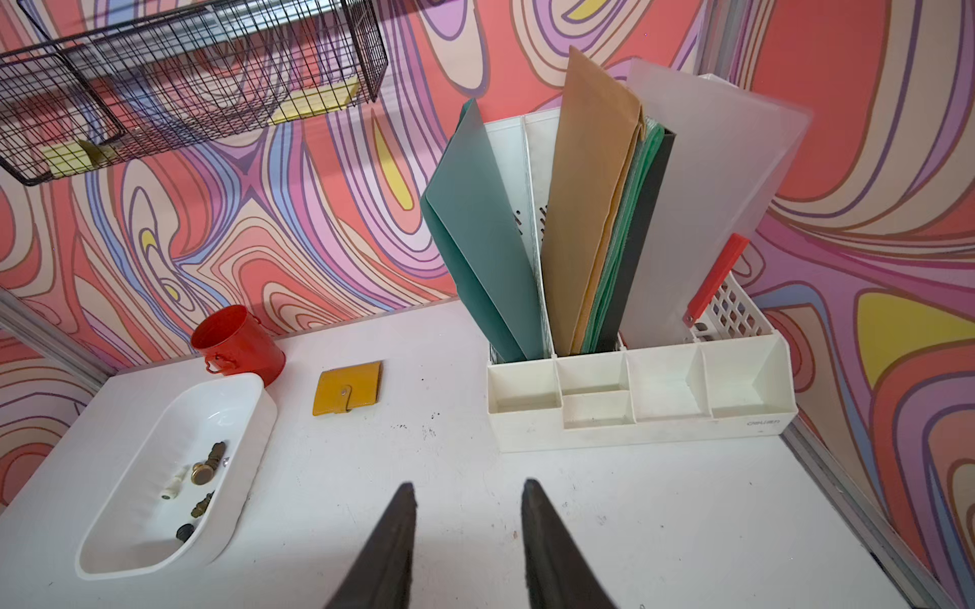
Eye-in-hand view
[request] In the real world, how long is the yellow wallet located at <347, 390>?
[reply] 0.108 metres
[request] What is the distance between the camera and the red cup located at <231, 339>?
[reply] 0.548 metres
